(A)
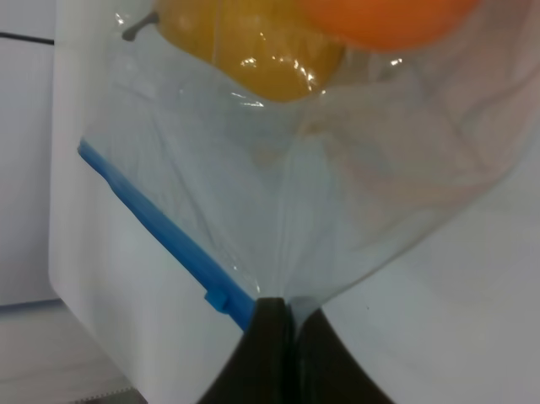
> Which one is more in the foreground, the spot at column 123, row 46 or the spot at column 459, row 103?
spot at column 459, row 103
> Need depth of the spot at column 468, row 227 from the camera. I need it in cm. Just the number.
21.6
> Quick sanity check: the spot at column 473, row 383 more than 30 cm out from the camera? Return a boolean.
False
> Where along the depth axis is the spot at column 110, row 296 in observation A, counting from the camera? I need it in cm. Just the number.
50.6
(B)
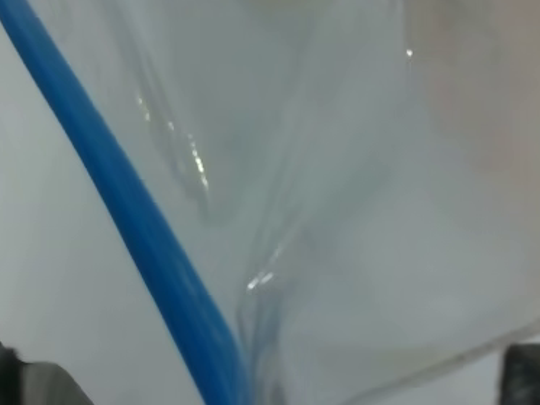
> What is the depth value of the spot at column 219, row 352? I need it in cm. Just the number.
30.9
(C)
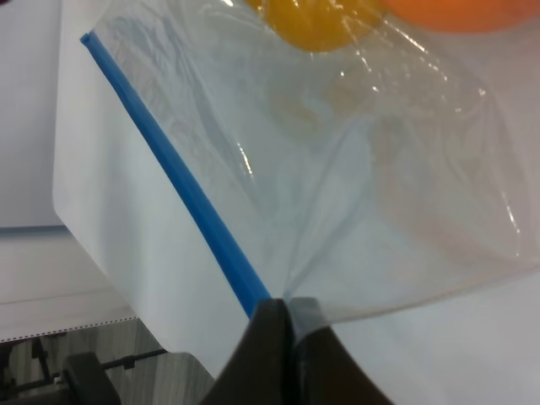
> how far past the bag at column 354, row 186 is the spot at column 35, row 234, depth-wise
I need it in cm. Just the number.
66.9
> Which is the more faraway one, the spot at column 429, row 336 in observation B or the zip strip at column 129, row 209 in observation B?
zip strip at column 129, row 209 in observation B
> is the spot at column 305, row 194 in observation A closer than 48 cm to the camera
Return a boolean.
True
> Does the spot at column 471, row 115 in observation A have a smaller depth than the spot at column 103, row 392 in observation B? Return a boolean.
True
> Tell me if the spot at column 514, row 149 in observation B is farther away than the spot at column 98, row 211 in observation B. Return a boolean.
False
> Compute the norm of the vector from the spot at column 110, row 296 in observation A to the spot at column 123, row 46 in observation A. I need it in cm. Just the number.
24.0
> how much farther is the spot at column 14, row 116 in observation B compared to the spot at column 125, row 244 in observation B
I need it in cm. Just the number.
6.4
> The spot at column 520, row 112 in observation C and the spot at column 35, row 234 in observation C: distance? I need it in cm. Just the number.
90.2
